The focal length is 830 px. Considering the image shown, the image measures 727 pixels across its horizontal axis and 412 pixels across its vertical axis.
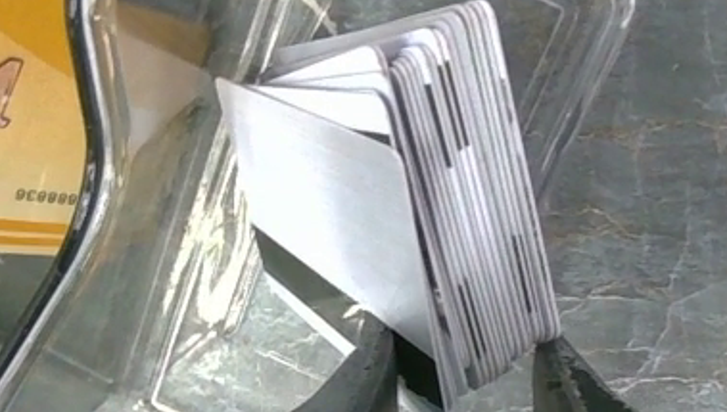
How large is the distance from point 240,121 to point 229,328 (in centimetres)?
7.2

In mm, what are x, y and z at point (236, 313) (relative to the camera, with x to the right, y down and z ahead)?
(-32, 28, 223)

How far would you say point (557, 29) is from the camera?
18.1cm

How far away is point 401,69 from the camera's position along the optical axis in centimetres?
11.9

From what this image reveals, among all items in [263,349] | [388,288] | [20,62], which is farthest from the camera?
[263,349]

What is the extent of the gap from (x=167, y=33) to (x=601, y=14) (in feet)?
0.31

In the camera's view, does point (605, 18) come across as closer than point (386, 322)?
No

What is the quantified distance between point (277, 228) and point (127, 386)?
0.310 feet

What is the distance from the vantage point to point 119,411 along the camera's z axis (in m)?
0.24

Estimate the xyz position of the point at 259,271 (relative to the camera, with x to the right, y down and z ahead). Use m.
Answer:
(-0.026, 0.017, 0.218)

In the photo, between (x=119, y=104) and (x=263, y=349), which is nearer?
(x=119, y=104)

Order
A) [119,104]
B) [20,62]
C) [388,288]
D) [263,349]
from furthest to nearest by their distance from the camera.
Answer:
[263,349], [20,62], [119,104], [388,288]

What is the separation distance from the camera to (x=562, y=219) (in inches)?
7.52

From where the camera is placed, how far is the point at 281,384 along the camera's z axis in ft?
0.73

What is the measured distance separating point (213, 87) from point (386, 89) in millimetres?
95

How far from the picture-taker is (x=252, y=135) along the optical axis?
169mm

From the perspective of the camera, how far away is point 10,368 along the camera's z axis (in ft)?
0.57

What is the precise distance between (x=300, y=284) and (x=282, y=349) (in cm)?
5.4

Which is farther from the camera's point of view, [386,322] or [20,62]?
[20,62]

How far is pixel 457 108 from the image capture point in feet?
0.41

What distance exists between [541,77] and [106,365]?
142 millimetres

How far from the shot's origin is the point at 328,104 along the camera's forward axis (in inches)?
5.27

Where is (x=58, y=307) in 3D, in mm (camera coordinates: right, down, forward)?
(-61, 21, 178)
